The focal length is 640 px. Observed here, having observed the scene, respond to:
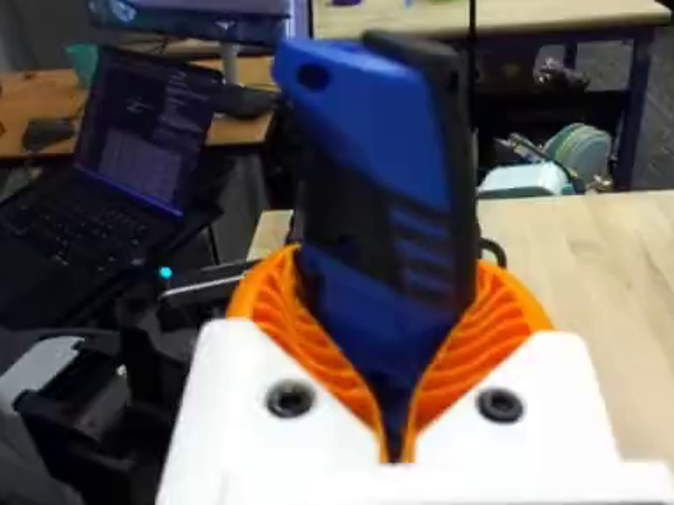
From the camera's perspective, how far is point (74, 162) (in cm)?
104.9

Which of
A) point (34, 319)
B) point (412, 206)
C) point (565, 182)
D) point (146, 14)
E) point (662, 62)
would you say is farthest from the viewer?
point (662, 62)

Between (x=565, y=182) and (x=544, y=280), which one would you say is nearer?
(x=544, y=280)

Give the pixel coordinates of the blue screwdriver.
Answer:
(375, 161)

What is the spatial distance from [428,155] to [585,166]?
103.1 centimetres

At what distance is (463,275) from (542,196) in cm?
83.4

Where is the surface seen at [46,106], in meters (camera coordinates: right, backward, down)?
(-0.747, -1.691, -0.379)

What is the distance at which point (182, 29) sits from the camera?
4.977 ft

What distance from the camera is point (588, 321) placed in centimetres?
66.3

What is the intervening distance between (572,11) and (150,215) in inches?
66.44

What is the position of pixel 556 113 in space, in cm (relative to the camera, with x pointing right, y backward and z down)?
(74.1, -211.0, -46.9)

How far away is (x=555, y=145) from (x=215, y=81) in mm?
597

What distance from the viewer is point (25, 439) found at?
38.3 cm

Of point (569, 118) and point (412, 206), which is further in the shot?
point (569, 118)

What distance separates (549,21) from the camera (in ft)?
6.487

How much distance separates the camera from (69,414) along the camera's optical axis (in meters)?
0.359

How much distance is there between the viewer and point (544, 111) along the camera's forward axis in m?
2.117

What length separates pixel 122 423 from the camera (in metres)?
0.350
